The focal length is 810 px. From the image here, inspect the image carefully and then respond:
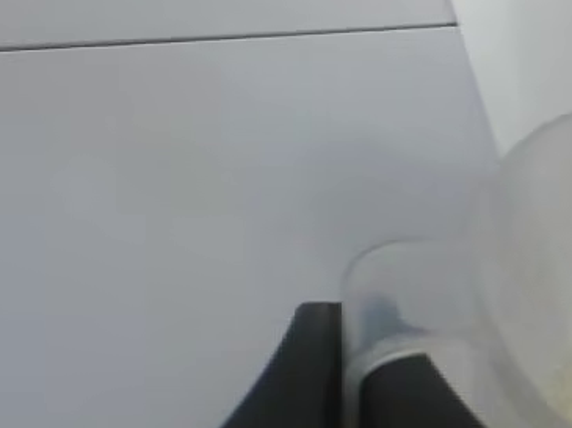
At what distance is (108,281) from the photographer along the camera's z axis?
1.266 feet

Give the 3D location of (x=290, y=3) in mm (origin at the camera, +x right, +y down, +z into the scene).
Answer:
(3, -120, 457)

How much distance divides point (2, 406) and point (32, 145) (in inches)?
4.63

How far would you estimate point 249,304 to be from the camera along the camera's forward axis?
39.8 cm

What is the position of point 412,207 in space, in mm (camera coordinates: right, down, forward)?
(69, -3, 438)

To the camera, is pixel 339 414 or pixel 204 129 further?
pixel 204 129

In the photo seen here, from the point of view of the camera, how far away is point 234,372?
38.9cm

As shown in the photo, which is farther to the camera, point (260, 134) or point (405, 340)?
point (260, 134)

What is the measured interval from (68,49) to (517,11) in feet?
0.761

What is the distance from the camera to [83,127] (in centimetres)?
40.0

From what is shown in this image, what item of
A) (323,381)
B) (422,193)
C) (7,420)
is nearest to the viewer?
(323,381)

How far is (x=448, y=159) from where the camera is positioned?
0.455 meters

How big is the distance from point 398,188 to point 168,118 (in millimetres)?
128

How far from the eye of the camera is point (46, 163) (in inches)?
15.43

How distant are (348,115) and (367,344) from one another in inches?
13.74

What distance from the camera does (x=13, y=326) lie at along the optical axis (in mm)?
372

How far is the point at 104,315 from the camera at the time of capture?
15.01 inches

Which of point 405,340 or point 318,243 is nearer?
point 405,340

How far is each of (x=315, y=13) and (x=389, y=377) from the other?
1.273ft

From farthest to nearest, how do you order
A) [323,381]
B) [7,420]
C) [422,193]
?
[422,193] → [7,420] → [323,381]

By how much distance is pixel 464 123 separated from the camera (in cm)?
46.5

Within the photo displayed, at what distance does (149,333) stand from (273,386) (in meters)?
0.298

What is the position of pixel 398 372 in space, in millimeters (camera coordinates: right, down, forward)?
(13, 19, 96)
